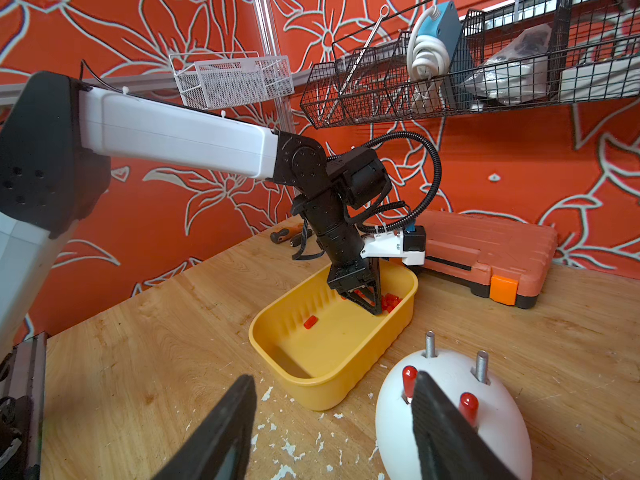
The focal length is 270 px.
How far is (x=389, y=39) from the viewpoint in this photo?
1.851 feet

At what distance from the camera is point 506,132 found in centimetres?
49.0

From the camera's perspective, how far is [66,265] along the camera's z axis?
628mm

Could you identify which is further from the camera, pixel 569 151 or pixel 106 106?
pixel 569 151

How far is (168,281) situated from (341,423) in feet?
1.902

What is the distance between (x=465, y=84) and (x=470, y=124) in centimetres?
18.2

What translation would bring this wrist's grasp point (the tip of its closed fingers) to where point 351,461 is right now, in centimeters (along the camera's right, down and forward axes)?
(2.7, 16.4, 18.4)

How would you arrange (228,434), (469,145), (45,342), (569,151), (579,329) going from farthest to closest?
1. (45,342)
2. (469,145)
3. (569,151)
4. (579,329)
5. (228,434)

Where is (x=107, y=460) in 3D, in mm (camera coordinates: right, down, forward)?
(-251, 243, 337)

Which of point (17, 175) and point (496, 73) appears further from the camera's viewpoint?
point (496, 73)

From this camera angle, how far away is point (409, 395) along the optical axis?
204 mm

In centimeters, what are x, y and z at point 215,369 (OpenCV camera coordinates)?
(-15.8, 18.4, 42.5)

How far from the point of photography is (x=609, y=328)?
0.341 meters

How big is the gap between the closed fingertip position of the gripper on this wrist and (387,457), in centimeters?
16.8

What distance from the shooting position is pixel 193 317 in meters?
0.552

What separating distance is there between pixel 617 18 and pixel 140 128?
0.629 m

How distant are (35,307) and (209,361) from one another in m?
0.462

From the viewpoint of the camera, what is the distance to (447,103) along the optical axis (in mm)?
412

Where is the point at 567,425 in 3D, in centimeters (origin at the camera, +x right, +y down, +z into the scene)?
(25.2, 17.5, 26.3)

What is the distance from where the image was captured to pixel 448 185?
60.9 cm

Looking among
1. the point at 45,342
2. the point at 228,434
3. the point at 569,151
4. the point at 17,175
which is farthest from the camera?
the point at 45,342

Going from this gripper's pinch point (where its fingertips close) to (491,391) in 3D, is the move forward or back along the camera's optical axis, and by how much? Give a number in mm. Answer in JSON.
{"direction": "forward", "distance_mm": 102}

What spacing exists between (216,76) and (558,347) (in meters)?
0.768

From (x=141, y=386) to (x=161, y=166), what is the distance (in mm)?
496

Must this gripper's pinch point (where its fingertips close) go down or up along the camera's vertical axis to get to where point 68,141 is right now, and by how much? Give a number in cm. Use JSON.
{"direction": "up", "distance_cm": 13.7}

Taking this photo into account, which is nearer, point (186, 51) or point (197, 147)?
point (197, 147)

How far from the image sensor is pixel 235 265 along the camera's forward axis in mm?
715
